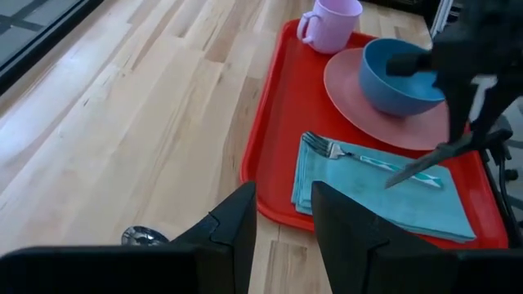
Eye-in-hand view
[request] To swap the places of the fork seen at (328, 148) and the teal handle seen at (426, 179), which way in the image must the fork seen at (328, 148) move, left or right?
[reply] Right
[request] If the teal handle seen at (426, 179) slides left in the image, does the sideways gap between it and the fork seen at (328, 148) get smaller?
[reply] Yes
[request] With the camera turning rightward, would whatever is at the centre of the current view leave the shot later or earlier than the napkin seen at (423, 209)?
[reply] Earlier
